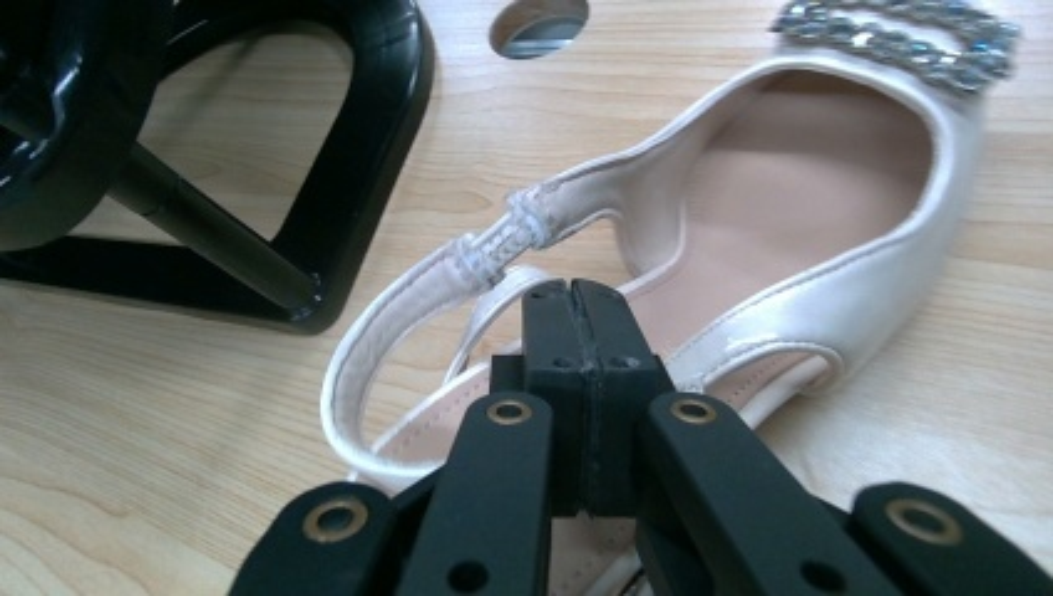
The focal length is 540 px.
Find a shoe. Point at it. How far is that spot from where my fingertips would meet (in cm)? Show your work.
Where the fingertips would meet: pixel (567, 329), depth ≈ 11.2 cm
Shoe: pixel (783, 204), depth ≈ 16.3 cm
Ahead = object depth − fingertip depth = 16.3 − 11.2 = 5.1 cm
Right of the fingertips ≈ 6.9 cm
Down from the fingertips ≈ -3.5 cm
Total distance = √(ahead² + right² + down²) = √(5.1² + 6.9² + (-3.5)²) = 9.3 cm
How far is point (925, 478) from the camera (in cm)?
13.2
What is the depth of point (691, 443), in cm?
6.6
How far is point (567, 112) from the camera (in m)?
0.23
